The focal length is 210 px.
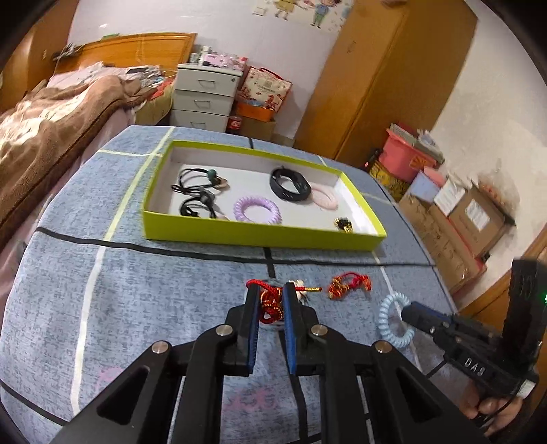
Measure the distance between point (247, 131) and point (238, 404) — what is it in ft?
5.376

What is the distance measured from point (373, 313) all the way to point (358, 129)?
1.056 m

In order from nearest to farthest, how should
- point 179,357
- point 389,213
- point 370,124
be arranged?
point 179,357, point 389,213, point 370,124

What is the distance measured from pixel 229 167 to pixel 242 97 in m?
1.375

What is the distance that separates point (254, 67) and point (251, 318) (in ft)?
5.547

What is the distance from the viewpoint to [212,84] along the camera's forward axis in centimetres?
96.9

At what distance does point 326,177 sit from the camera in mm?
337

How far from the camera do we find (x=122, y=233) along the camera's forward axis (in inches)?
6.29

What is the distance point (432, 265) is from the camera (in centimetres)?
29.9

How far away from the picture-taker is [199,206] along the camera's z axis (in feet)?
0.693

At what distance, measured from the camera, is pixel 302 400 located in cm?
11.2

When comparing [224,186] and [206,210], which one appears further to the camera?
[224,186]

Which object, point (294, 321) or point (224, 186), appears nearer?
point (294, 321)

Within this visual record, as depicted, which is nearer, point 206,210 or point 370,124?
point 206,210

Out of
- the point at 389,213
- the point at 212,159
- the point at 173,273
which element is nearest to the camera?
the point at 173,273

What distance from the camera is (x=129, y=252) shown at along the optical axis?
150 millimetres

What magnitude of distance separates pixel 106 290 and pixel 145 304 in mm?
36

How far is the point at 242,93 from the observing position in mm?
1283

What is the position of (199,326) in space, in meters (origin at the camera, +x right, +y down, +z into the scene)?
(-0.051, 0.066, 0.135)

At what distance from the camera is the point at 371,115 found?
2.894 feet

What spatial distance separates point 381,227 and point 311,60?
1.723 m

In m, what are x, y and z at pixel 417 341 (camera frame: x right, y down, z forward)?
(0.174, 0.126, 0.179)

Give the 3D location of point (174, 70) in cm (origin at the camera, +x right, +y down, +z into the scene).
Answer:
(-68.9, -118.2, 104.7)
